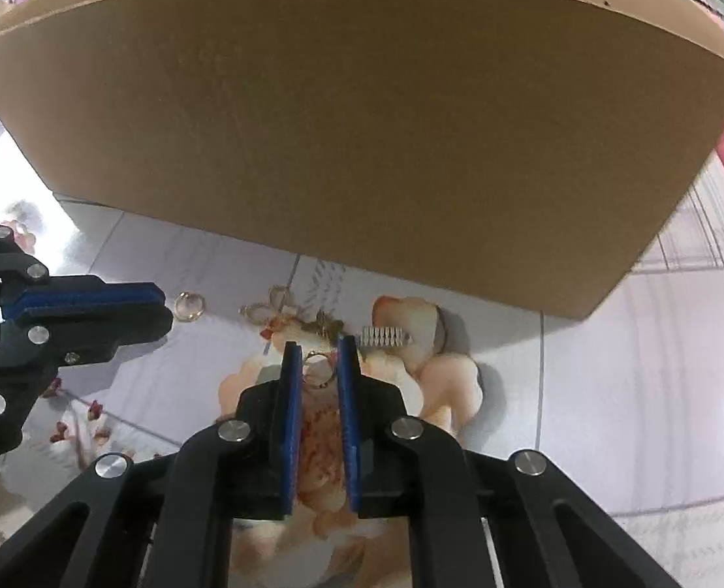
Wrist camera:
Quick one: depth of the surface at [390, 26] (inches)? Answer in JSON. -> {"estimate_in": 2.6}
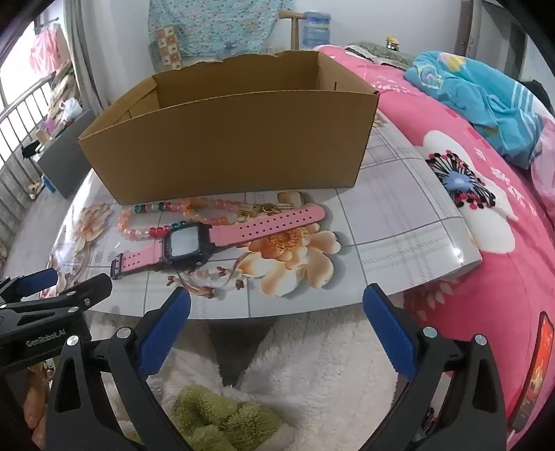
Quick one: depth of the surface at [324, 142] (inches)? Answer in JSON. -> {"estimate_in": 7.0}
